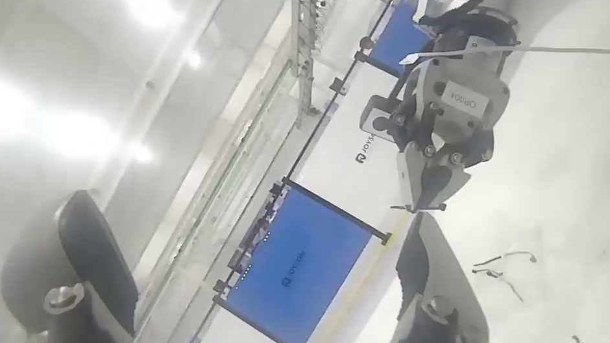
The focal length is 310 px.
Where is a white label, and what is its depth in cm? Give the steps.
Pixel: (463, 99)
Endpoints: (444, 90), (484, 108)
Size in the image = sqrt((484 - 444)^2 + (108 - 90)^2) = 44 px
True size ≈ 3.5 cm
Distance = focal length * true size / size in the image = 310 * 3.5 / 44 = 24.7 cm
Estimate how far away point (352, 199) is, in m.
3.135
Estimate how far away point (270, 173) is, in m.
6.159
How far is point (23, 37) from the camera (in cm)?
290.2
